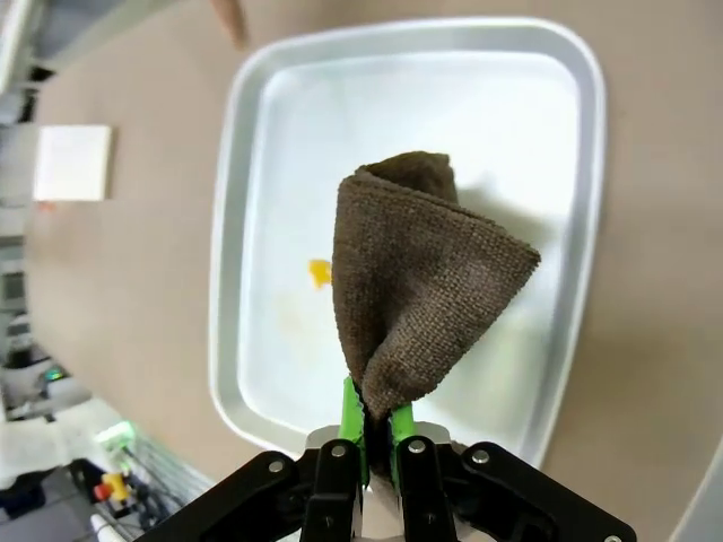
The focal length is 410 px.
| the tray near (260, 227) distance from pixel (420, 316) | 9.7 inches |
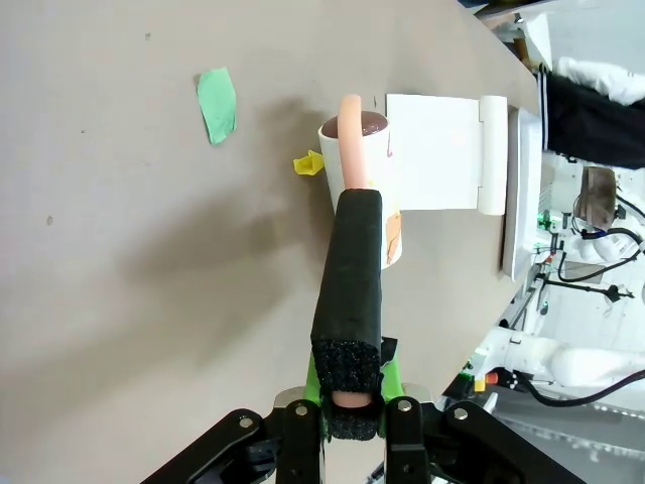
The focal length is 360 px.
| the small yellow scrap near (307, 162) distance from the green scrap near (217, 104) | 2.9 inches |
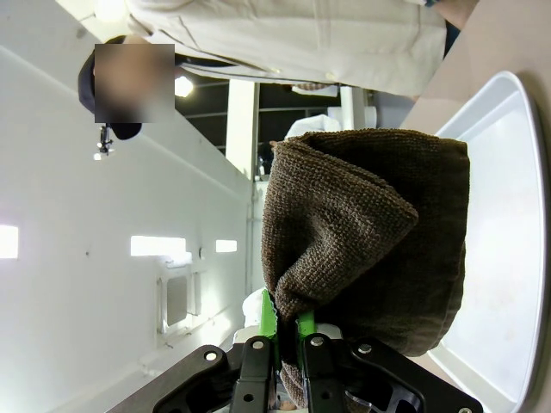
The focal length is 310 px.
| pixel (143, 152) distance from the bunched brown knitted cloth near (370, 249) | 114.7 inches |
